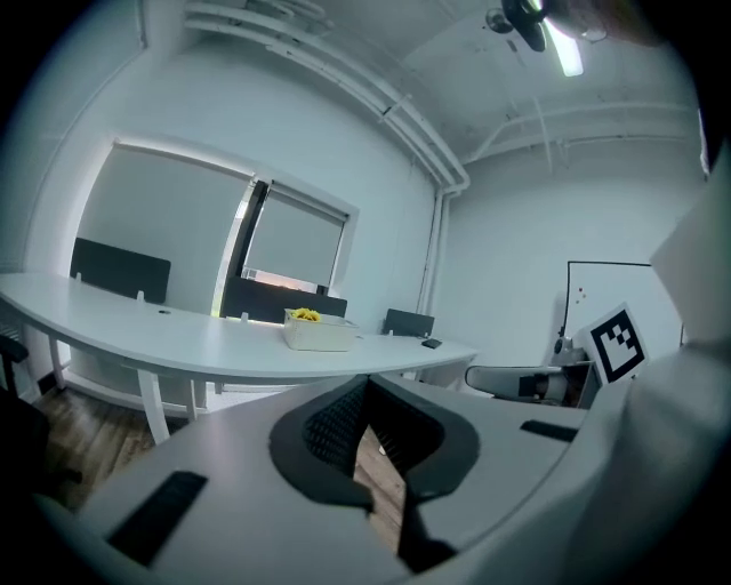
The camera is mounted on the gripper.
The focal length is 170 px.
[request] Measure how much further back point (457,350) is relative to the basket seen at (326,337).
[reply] Close to 66 cm.
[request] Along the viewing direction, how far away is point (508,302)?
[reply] It's roughly 147 cm from the lens.
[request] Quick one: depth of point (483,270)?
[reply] Around 172 cm.
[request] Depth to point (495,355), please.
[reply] Looks like 148 cm.
